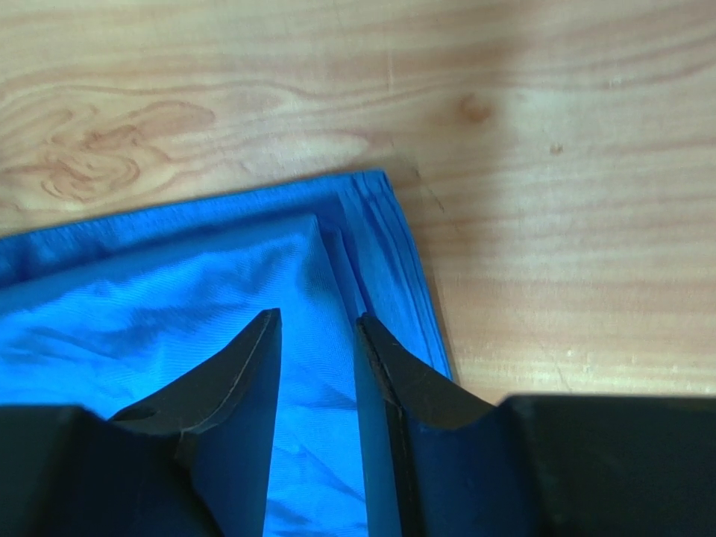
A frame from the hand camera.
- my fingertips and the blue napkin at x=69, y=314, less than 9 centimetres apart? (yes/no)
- no
